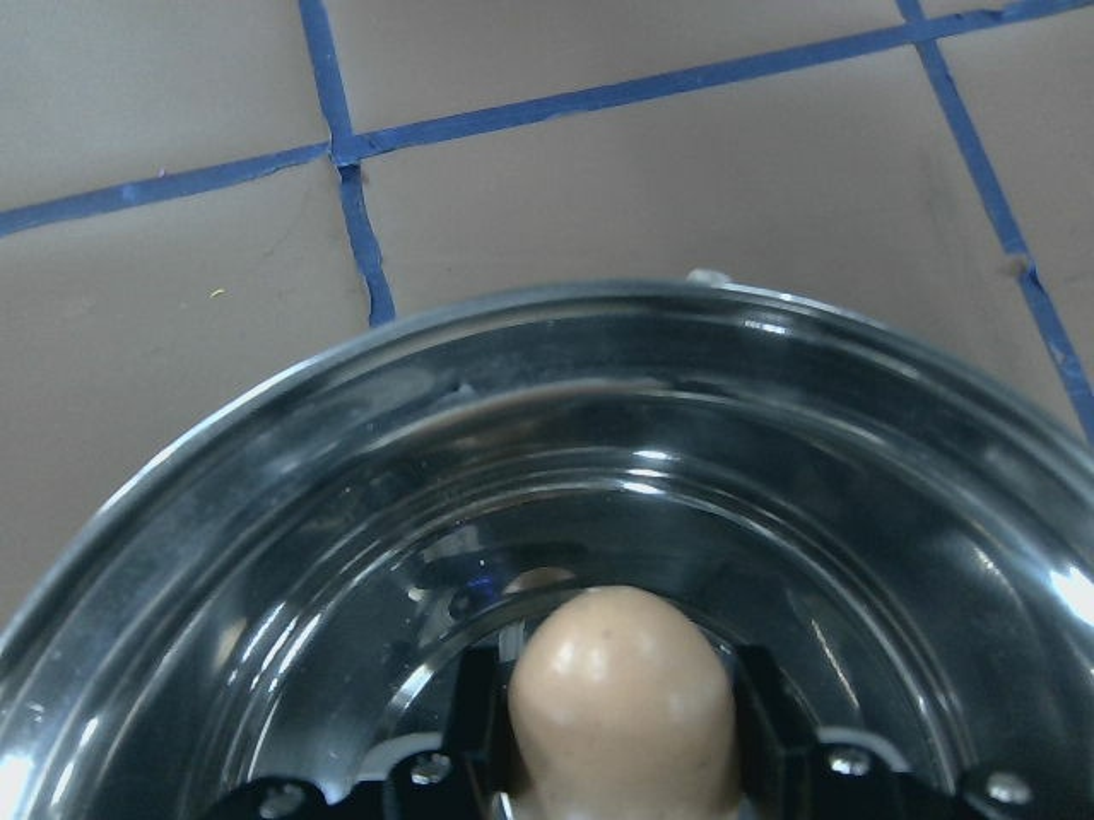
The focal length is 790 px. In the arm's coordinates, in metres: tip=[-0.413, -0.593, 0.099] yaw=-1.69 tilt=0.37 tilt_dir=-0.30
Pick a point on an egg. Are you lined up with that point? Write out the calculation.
Egg: pixel (621, 692)
Spot straight below the gripper: (612, 696)
Gap right in the image ≈ -0.002 m
Gap up in the image ≈ 0.003 m
Image right, in the arm's axes = (cos(yaw), sin(yaw)) = (cos(-1.69), sin(-1.69)) = (-0.119, -0.993)
Image up, in the arm's axes = (-sin(yaw), cos(yaw)) = (0.993, -0.119)
Move = gap right × image right + gap up × image up = -0.002 × (-0.119, -0.993) + 0.003 × (0.993, -0.119) = (0.003, 0.002) m
New position = tip + move = (-0.413, -0.593) + (0.003, 0.002) = (-0.410, -0.591) m
Distance to move = √(0.003² + 0.002²) = 0.004 m
Lined up (within 0.02 m)? 0.004 < 0.02, so yes
